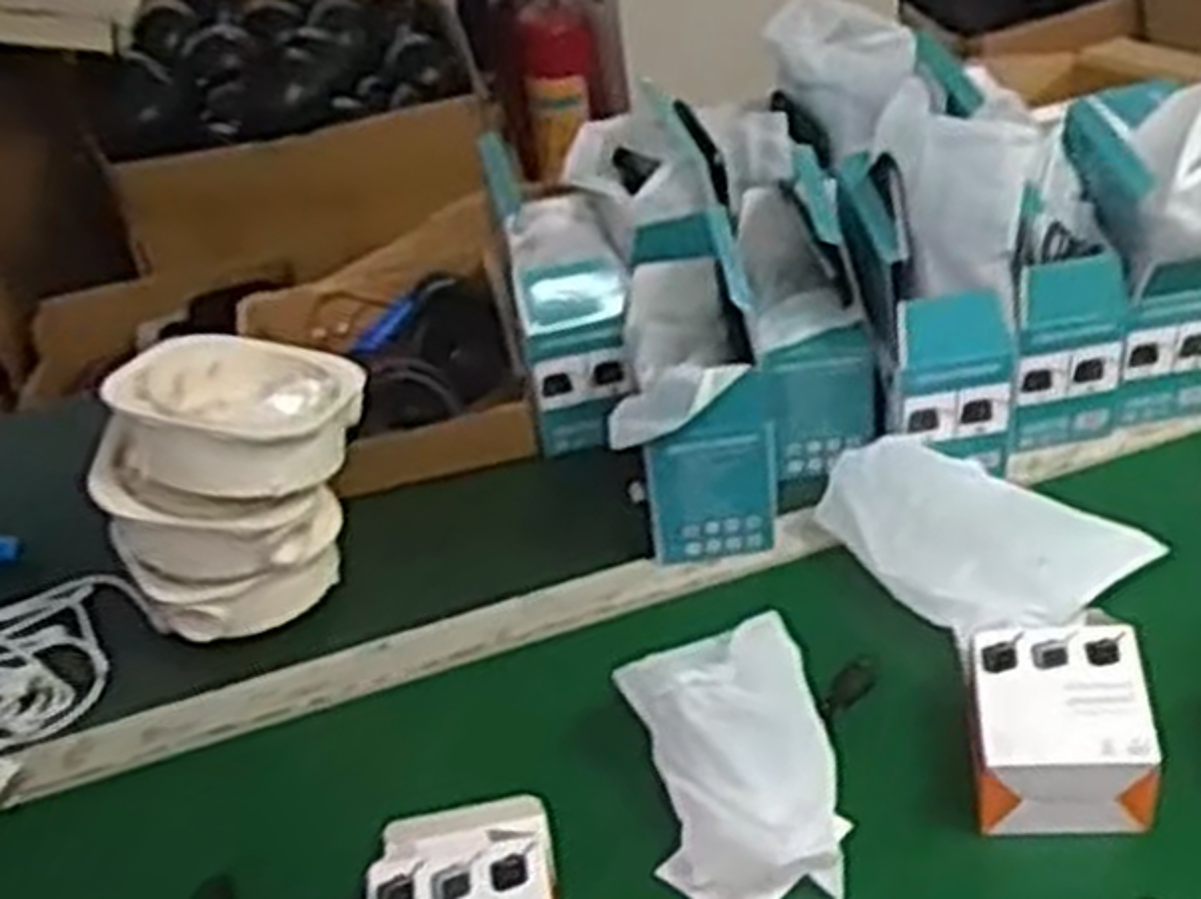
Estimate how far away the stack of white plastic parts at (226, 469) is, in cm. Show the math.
Endpoints: (218, 333), (218, 643)
True span ~ 20.8 cm
Span in pixels = 643 - 333 = 310 px
Focal length ~ 1560 px
Depth = focal length * true span / span in pixels = 1560 * 20.8 / 310 = 104.7 cm
